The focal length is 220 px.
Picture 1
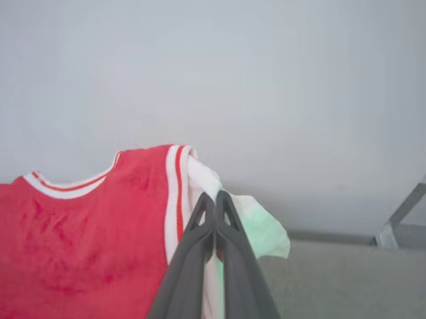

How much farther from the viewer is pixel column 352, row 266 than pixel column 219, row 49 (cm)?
4.3 centimetres
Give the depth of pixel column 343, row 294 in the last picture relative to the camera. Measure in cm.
24.2 centimetres
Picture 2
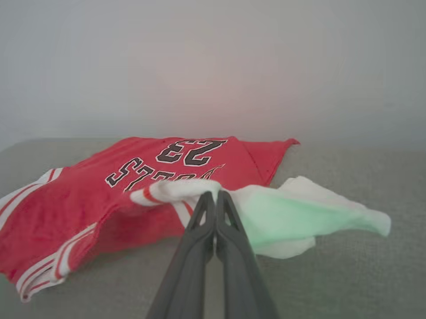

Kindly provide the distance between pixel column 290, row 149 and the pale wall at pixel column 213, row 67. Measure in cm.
18.9 centimetres
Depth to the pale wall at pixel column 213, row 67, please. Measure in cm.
36.7 centimetres
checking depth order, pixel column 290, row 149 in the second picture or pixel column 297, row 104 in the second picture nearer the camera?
pixel column 290, row 149 in the second picture
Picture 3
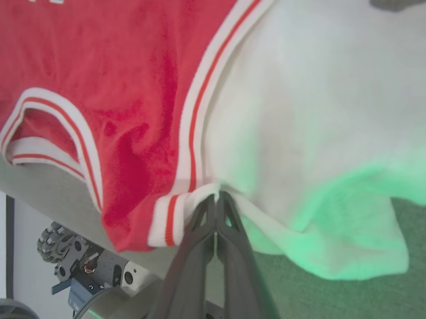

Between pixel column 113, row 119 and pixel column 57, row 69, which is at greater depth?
pixel column 57, row 69
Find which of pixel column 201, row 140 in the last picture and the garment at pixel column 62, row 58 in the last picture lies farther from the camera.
the garment at pixel column 62, row 58 in the last picture
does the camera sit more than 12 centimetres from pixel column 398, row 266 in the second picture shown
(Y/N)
Y
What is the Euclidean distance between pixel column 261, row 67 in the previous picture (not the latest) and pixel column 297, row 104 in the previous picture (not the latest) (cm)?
9.8 centimetres
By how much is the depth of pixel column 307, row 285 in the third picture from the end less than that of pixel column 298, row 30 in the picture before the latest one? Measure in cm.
4.4 centimetres
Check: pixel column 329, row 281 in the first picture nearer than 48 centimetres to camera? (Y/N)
Y
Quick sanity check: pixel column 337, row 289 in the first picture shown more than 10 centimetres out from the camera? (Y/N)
Y
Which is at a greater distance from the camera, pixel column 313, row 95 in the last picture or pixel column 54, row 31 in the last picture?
pixel column 54, row 31 in the last picture
